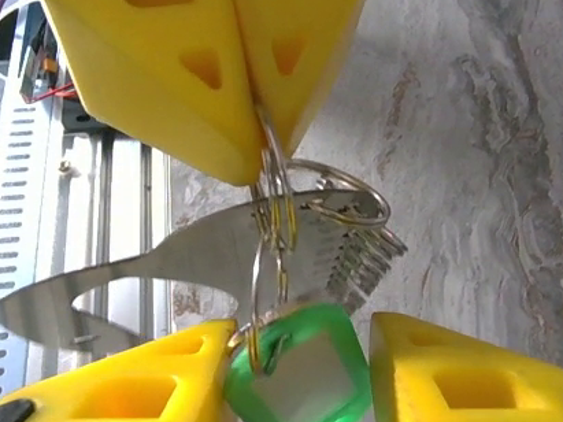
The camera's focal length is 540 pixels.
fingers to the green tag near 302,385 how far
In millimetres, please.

From the end effector fingertips to the green tag near 302,385 it is 9 mm.

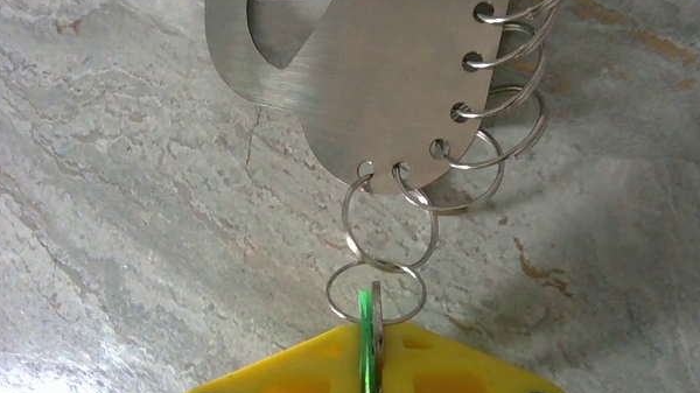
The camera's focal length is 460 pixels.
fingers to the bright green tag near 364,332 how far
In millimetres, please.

From the end effector fingertips to the bright green tag near 364,332 it is 16 mm.

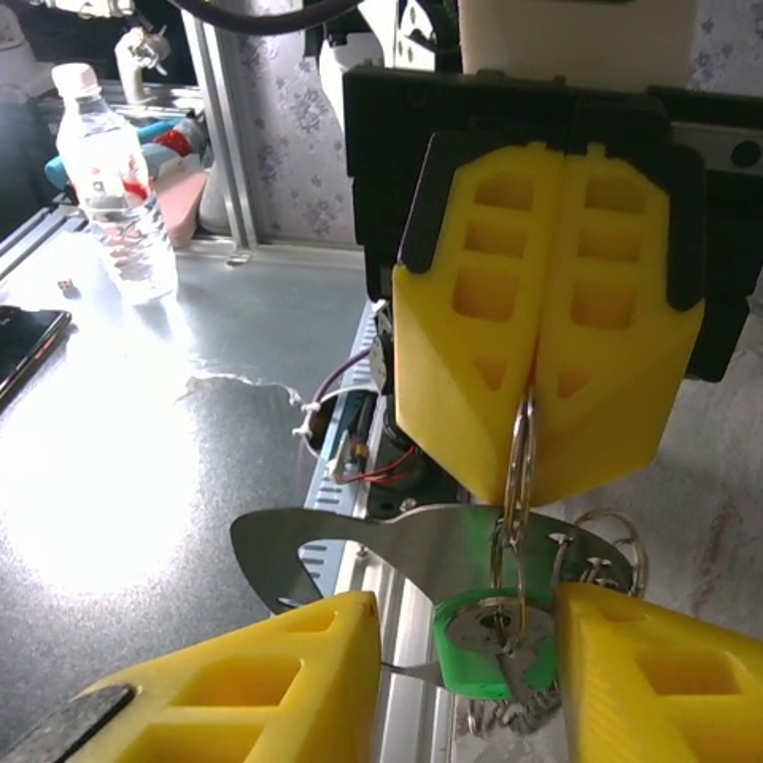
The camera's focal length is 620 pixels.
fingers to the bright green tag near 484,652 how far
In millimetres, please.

From the end effector fingertips to the bright green tag near 484,652 it is 21 mm.

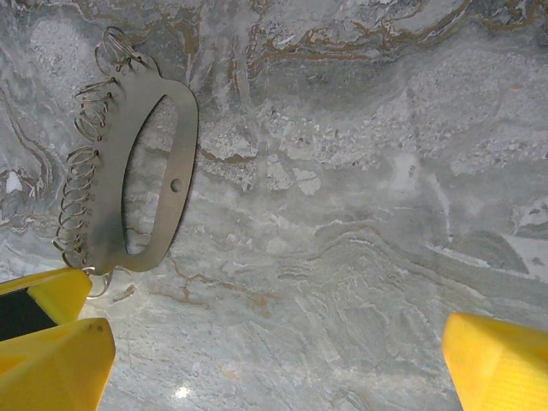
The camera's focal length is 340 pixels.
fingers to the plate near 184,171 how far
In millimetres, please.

From the end effector fingertips to the plate near 184,171 it is 136 mm.

